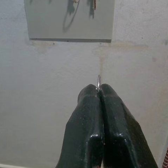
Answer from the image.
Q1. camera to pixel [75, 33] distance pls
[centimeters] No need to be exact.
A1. It's 48 centimeters away.

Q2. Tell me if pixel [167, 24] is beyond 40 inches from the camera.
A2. no

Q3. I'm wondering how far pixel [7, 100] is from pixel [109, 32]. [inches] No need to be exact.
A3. 21 inches or so.

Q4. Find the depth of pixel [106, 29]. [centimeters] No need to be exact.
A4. It's roughly 46 centimeters from the lens.

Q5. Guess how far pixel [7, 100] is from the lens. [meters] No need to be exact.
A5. I'd estimate 0.65 meters.

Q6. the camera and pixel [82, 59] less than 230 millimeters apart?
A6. no

